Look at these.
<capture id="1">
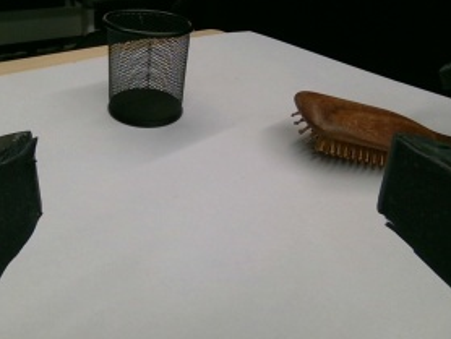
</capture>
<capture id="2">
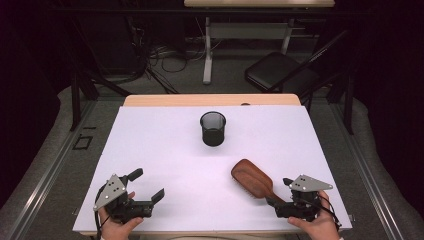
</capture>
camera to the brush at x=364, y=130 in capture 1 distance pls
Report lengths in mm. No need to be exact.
311 mm
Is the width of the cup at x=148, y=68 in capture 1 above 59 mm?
yep
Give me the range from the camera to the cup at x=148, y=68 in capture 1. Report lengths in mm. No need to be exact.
333 mm
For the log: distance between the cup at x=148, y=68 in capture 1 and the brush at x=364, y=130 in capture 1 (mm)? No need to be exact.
204 mm
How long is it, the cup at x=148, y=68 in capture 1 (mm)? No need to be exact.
128 mm
